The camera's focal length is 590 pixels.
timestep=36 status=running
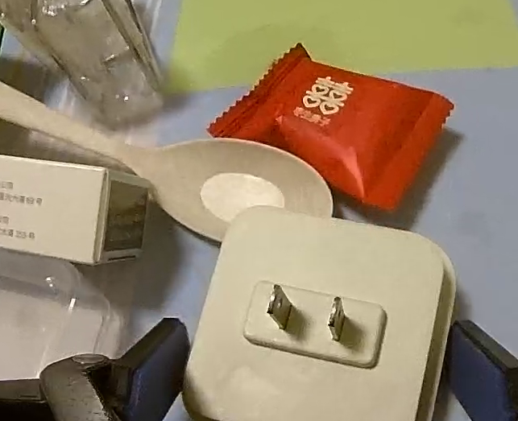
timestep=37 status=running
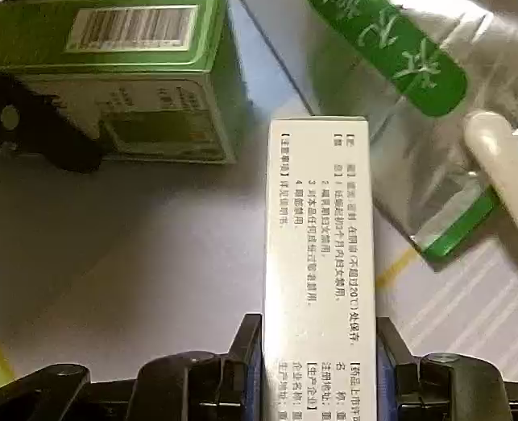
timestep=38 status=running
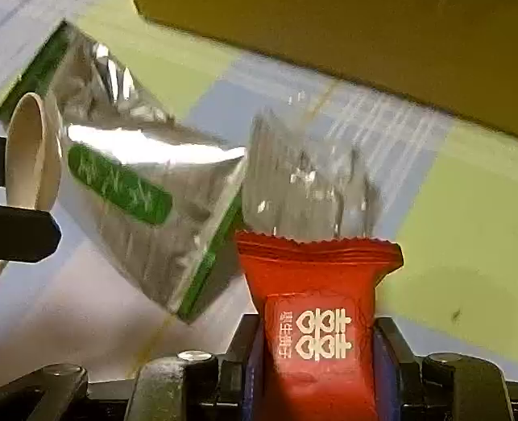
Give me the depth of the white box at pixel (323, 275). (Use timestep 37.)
approximately 0.123 m
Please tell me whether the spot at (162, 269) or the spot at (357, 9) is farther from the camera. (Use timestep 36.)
the spot at (357, 9)
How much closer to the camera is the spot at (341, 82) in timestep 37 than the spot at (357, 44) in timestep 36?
0.062 m
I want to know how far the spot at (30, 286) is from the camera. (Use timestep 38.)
approximately 0.312 m
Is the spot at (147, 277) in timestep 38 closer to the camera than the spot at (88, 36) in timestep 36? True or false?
false
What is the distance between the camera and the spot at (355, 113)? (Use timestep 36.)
approximately 0.189 m
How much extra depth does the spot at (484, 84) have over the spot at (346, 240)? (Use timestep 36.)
approximately 0.090 m
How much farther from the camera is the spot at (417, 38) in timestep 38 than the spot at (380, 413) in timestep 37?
0.185 m
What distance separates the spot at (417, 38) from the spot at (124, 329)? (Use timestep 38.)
approximately 0.209 m
